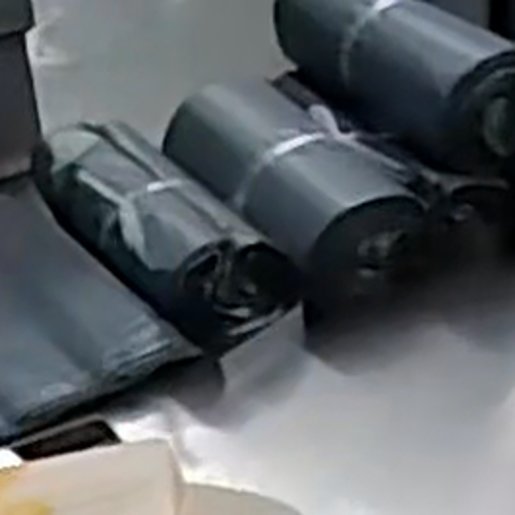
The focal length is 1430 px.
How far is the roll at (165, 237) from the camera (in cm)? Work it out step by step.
Edges: (48, 133), (266, 327)
Real size ≈ 21.2 cm
Size in the image = √((266 - 48)² + (327 - 133)²) = 292 px
Distance = focal length × real size / size in the image = 1430 × 21.2 / 292 = 103.8 cm
